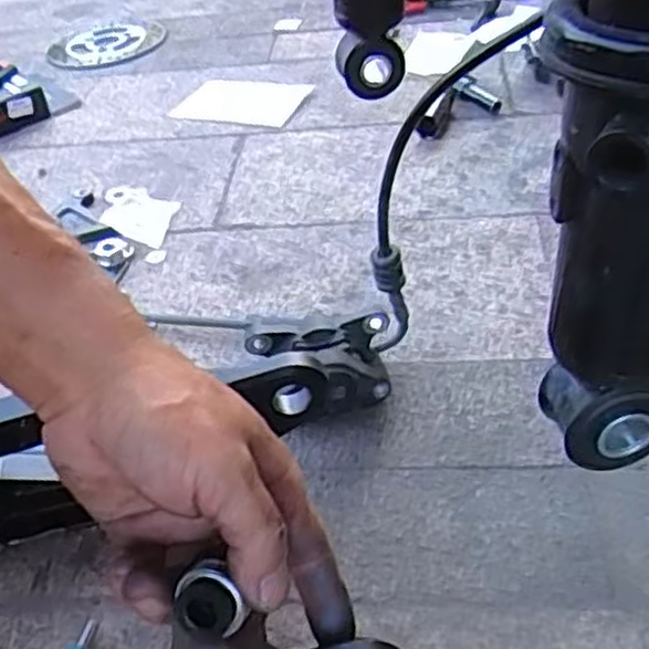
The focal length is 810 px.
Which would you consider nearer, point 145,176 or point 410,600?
point 410,600

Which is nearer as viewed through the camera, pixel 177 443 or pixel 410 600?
pixel 177 443

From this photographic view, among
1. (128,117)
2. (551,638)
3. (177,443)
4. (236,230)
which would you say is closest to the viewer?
(177,443)

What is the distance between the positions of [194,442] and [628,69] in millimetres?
189

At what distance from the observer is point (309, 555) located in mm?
316

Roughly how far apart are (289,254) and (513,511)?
1.081ft

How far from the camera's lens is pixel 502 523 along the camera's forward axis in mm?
487

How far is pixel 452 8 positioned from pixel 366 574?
0.880m

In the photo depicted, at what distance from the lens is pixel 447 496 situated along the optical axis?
505 millimetres

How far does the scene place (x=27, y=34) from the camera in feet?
4.000

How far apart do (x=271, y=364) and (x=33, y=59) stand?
90.4 centimetres

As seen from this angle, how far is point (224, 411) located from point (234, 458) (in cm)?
2.1

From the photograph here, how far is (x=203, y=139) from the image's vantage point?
90.9cm

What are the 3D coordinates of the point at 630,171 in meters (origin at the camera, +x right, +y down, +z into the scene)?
(0.049, -0.024, 0.133)

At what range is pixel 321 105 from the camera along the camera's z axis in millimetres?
950

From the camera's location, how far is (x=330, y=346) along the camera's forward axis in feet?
1.785

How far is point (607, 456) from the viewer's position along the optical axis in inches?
7.44

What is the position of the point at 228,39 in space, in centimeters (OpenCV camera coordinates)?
(-13.2, -39.1, 113.6)

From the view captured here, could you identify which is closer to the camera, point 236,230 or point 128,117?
point 236,230

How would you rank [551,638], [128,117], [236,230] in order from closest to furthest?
[551,638] < [236,230] < [128,117]

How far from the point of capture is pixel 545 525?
48.2cm

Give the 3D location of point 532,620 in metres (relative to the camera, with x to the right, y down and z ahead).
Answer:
(0.114, 0.162, 0.437)

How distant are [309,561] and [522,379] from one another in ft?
0.998
